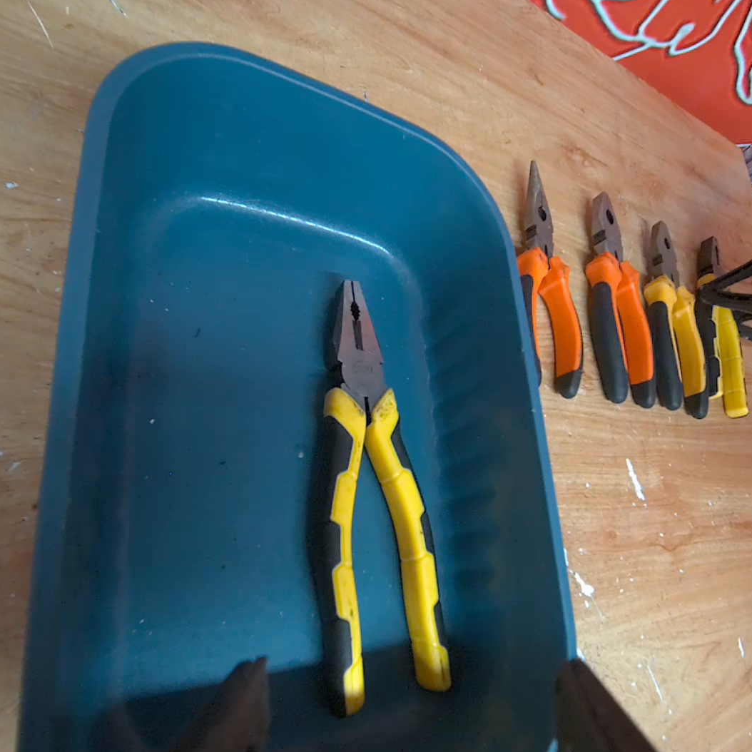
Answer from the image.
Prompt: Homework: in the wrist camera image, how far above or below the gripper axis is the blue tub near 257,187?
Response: Up: 7.5 cm

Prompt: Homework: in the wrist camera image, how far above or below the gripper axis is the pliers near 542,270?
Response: Up: 2.4 cm

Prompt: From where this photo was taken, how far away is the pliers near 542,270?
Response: 30.8 cm

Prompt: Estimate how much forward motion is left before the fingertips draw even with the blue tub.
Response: 17.4 cm

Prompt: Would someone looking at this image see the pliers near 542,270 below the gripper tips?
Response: No

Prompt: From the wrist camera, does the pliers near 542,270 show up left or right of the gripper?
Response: Right

